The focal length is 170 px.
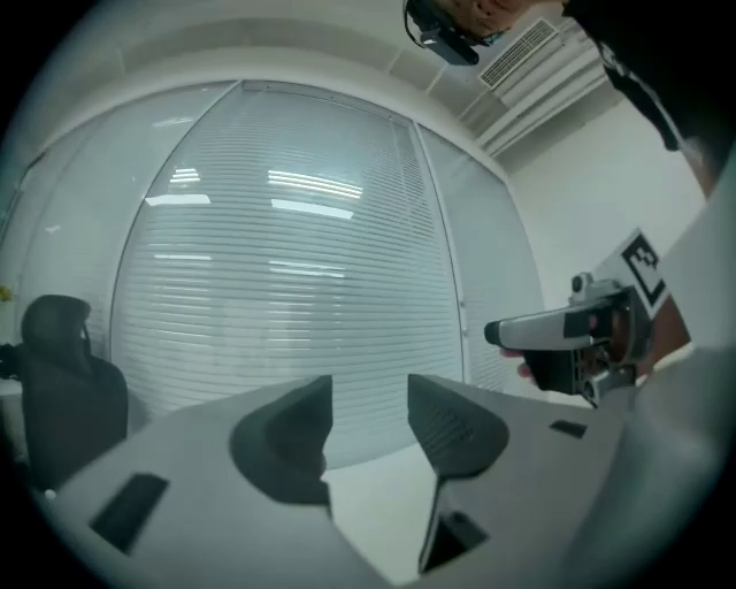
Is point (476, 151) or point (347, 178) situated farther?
point (476, 151)

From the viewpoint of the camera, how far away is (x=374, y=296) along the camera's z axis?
48.6 cm

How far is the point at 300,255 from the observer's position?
433 millimetres

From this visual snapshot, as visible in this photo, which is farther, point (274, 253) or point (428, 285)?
point (428, 285)

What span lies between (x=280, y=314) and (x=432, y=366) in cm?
46.8

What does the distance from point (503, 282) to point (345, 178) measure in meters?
0.858

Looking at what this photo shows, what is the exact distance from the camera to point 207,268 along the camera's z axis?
338 millimetres

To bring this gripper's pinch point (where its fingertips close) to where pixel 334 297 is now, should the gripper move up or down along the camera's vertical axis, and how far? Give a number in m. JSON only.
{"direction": "up", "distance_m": 0.044}

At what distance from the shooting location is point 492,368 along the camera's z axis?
59.9 centimetres

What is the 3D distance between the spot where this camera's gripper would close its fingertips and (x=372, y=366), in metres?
0.360

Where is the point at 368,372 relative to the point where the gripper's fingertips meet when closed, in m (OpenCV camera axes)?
(-0.009, 0.154, 0.324)

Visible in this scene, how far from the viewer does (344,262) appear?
47.4 centimetres

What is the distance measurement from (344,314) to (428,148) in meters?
1.014

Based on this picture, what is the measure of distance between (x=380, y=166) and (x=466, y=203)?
488 mm

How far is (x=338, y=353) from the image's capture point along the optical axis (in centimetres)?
41.9

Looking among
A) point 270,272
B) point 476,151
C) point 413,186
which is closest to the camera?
point 270,272

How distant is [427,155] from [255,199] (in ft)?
2.795

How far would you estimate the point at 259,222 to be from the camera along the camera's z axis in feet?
1.337

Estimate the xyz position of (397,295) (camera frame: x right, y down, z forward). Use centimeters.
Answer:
(8.5, 0.4, 51.3)

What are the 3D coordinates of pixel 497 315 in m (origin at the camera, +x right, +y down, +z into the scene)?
(0.576, 0.099, 0.672)

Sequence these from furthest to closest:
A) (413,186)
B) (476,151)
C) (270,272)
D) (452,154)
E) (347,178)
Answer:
(476,151), (452,154), (413,186), (347,178), (270,272)

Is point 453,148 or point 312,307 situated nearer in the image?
point 312,307

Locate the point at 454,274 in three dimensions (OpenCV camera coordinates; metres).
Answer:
(0.323, -0.073, 0.610)

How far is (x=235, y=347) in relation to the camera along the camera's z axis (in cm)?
33.4

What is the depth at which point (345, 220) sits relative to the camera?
1.648 ft

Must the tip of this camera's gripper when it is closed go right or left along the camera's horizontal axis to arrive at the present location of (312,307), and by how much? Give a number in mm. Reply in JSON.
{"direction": "left", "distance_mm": 149}

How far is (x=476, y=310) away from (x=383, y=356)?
43.2 centimetres
